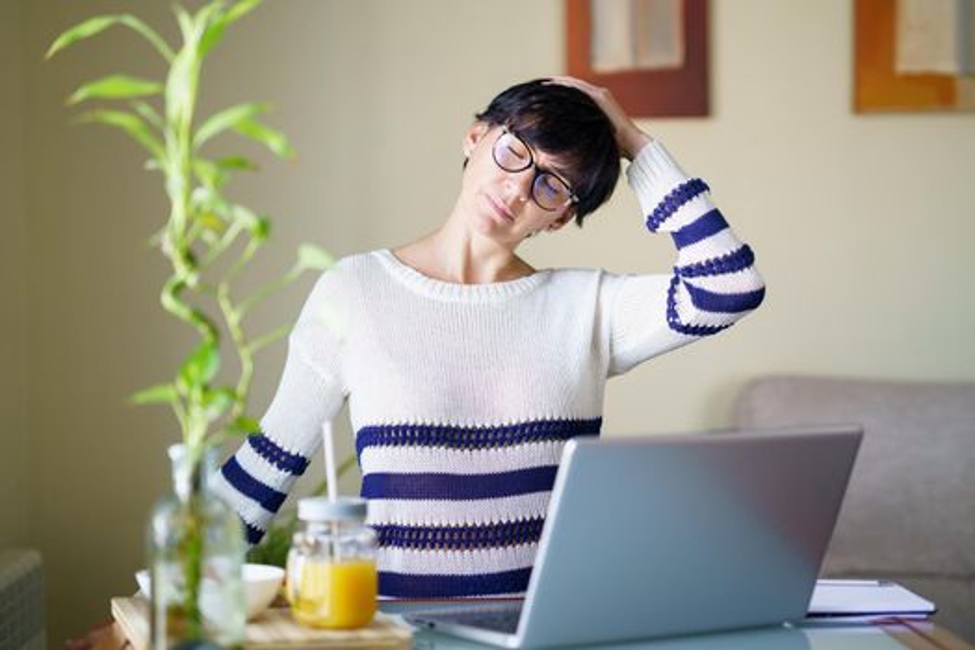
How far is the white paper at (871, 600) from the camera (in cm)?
285.7
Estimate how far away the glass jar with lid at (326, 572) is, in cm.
243.1
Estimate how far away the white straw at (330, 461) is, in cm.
248.9
